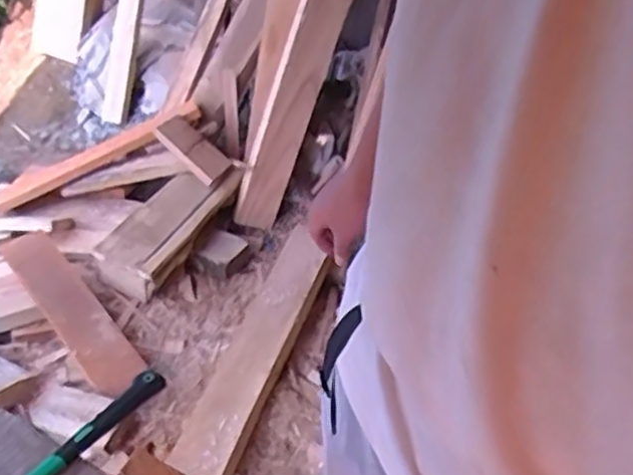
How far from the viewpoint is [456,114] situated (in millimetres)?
327

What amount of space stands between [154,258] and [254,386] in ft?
1.39

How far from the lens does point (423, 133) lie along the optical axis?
1.157 ft

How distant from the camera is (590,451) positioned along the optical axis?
0.32m

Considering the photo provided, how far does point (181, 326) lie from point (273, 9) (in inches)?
32.59

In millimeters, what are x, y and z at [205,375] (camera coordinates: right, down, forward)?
(-249, 308, 1564)

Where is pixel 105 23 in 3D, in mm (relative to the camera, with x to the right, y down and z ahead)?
(-697, -707, 2318)

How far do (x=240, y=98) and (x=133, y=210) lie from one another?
19.95 inches

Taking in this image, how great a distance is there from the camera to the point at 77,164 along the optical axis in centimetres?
201.1

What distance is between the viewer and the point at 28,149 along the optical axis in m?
2.23

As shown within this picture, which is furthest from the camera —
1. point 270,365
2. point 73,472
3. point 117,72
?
point 117,72

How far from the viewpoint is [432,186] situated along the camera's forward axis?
1.175 ft

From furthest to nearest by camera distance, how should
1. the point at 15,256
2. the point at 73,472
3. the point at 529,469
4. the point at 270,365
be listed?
the point at 15,256 → the point at 270,365 → the point at 73,472 → the point at 529,469

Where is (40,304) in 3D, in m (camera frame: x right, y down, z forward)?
(-0.654, 0.159, 1.661)

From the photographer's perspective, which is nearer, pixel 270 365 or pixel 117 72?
pixel 270 365

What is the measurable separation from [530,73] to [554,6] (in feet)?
0.09

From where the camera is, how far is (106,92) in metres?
2.25

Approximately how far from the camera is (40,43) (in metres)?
2.36

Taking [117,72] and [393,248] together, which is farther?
[117,72]

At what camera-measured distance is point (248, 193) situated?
1889 millimetres

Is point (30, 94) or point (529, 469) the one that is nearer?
point (529, 469)

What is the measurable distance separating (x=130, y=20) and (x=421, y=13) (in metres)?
2.11

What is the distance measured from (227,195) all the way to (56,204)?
47.0 centimetres
